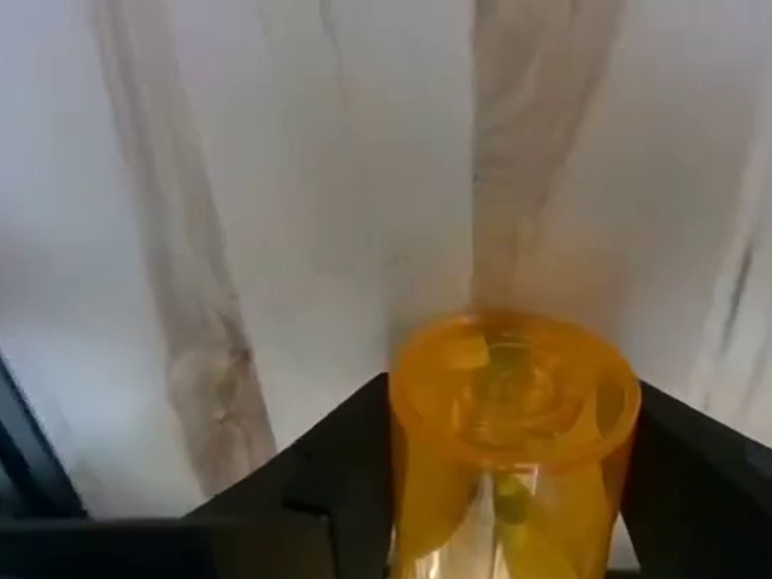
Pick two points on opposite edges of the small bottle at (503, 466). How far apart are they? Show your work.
Physical size ≈ 3.5 cm
Endpoints: (393, 466), (626, 466)
Size in the image = 626 - 393 = 233 px
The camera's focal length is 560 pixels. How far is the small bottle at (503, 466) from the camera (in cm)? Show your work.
Distance = focal length × physical size / size in the image = 560 × 3.5 / 233 = 8.4 cm
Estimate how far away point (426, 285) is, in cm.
10.0
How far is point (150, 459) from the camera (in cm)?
12.8
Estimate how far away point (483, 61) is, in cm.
8.1
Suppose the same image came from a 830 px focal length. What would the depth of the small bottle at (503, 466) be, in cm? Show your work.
Distance = focal length × physical size / size in the image = 830 × 3.5 / 233 = 12.5 cm
